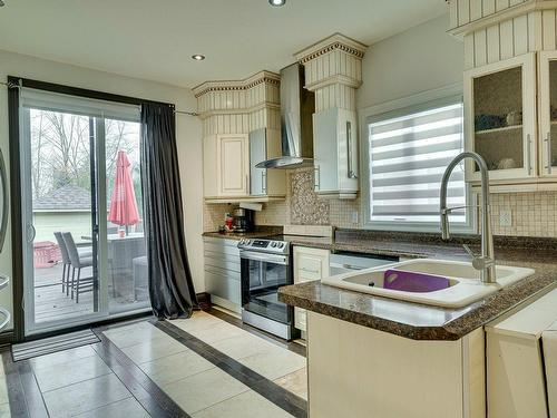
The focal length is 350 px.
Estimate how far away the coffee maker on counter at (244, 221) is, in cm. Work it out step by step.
Edge pixels: (242, 207), (242, 233)
Actual span ≈ 33.2 cm
Apparent span = 233 − 207 = 26 px
Depth = focal length × actual span ÷ apparent span = 350 × 33.2 ÷ 26 = 446.9 cm
